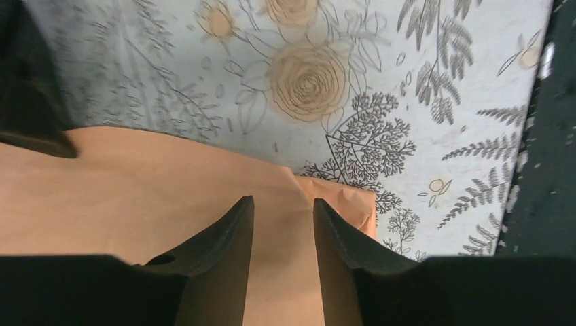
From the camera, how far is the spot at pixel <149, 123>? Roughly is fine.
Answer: Approximately 17 centimeters.
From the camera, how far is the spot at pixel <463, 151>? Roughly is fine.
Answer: Approximately 15 centimeters.
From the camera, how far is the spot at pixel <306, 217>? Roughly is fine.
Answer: Approximately 17 centimeters.
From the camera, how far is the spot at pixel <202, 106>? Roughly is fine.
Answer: Approximately 16 centimeters.
